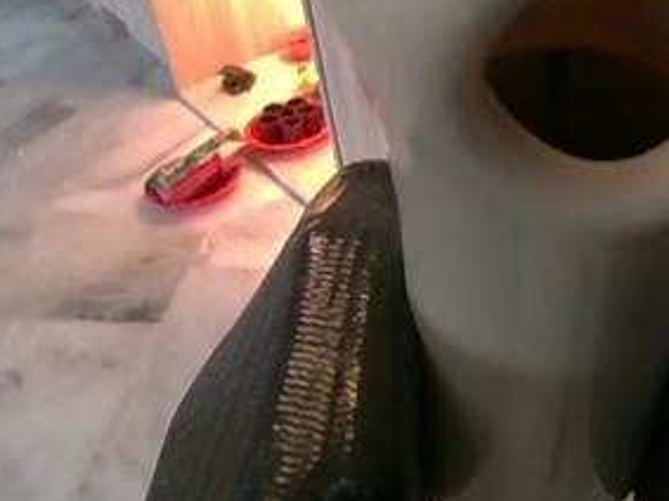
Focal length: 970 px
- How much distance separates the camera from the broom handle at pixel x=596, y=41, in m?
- 0.063 metres.
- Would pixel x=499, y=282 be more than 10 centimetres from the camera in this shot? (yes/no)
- No.
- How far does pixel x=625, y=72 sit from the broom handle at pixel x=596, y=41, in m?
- 0.003 metres.
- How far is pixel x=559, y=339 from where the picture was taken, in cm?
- 6.3 centimetres.
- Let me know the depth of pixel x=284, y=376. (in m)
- 0.064 metres.
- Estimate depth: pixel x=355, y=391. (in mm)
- 63 millimetres.
